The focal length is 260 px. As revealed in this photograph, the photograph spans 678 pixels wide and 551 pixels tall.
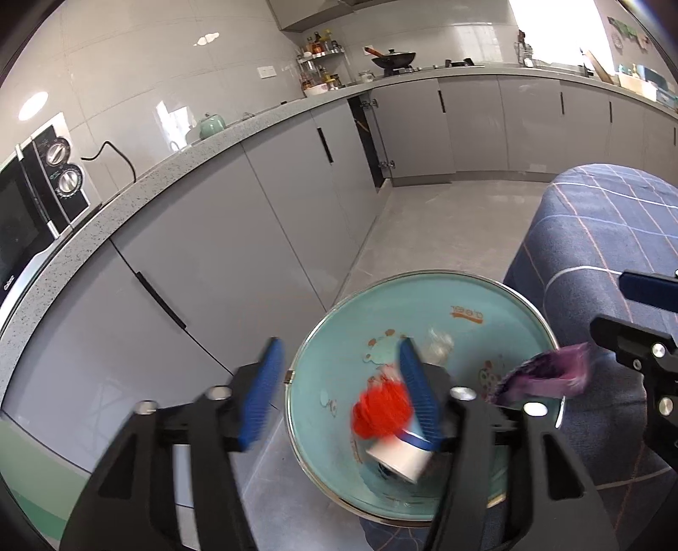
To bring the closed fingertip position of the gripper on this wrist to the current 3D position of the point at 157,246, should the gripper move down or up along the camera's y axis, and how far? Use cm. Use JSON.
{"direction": "up", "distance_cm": 9.4}

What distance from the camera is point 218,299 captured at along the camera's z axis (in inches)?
20.67

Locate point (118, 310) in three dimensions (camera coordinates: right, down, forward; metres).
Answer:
(-0.371, 0.053, 0.319)

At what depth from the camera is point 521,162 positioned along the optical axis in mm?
1257

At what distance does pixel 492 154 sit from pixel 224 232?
1618 millimetres

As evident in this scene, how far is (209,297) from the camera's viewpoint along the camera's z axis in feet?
1.646

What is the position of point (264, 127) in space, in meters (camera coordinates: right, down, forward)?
(-0.196, -0.395, 0.579)

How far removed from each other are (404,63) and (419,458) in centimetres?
194.9

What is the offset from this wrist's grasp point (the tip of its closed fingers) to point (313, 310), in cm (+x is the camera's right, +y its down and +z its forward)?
(-8.7, 6.9, 74.5)

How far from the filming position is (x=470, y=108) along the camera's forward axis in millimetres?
1171

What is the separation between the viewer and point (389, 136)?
1.496 meters

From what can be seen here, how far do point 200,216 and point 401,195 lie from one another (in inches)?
56.12

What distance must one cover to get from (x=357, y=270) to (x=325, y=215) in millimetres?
366

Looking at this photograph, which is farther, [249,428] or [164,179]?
[164,179]

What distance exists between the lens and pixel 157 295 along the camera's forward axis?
0.388 meters

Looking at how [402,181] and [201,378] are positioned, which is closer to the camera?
[201,378]

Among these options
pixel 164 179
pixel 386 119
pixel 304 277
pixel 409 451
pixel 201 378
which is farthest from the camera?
pixel 386 119

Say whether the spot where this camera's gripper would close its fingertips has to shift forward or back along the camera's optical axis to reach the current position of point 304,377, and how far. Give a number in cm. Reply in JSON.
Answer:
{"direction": "forward", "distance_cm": 8.8}

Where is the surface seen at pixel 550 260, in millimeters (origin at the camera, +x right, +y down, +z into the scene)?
(198, -18, 186)

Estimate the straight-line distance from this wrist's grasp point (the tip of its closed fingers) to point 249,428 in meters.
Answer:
0.070

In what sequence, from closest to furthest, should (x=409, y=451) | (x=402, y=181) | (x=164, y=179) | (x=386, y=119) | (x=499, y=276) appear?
(x=409, y=451) → (x=164, y=179) → (x=499, y=276) → (x=386, y=119) → (x=402, y=181)

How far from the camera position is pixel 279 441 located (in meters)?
0.698

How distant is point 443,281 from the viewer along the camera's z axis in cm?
23.8

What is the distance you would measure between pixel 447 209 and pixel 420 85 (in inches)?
30.85

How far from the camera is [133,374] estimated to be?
0.335 metres

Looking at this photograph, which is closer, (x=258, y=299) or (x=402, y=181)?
(x=258, y=299)

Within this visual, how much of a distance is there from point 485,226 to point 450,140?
2.108 ft
